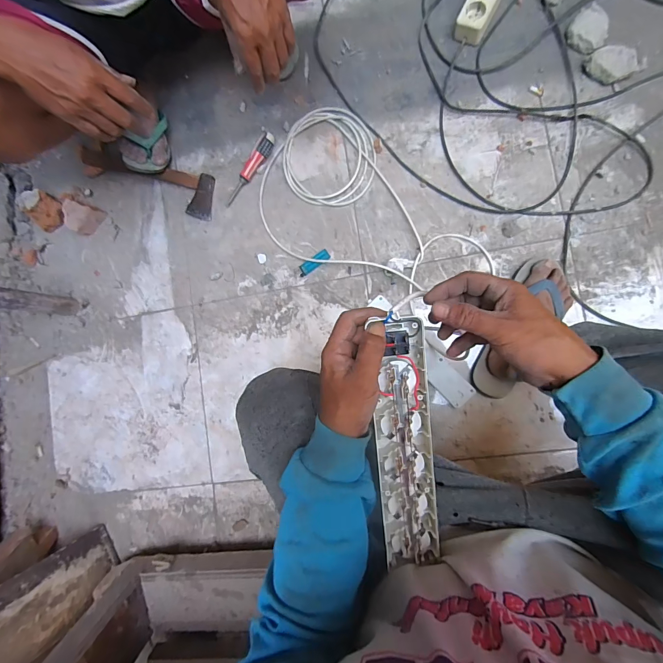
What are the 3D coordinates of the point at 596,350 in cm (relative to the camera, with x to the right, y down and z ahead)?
(21.7, 1.6, 28.6)

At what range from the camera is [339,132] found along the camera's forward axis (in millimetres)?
768

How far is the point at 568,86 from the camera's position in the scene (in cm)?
68.8

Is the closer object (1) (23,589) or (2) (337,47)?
(1) (23,589)

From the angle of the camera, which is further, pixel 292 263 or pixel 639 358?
pixel 292 263

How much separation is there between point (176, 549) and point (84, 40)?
3.195 feet

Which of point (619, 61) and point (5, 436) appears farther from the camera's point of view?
point (5, 436)

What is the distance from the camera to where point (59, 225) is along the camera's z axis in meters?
0.855

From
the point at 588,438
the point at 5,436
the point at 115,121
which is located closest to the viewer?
the point at 588,438

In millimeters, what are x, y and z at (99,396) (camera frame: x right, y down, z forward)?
(-538, 150, 827)

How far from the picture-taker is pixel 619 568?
35.6cm

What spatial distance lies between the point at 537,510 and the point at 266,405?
0.302m

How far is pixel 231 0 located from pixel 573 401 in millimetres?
597

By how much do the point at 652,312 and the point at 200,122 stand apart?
1.019 m

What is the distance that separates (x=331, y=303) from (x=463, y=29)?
616 millimetres

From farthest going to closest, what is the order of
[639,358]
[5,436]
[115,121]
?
[5,436]
[115,121]
[639,358]

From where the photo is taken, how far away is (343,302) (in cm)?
74.3

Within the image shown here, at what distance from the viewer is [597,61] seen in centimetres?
66.8

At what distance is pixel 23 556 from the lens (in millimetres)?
748

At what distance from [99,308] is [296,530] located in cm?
75.2

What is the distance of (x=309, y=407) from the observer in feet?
1.236

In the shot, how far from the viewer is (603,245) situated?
0.663 metres

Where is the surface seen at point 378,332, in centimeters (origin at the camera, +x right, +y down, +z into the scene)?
(4.4, 0.1, 32.9)
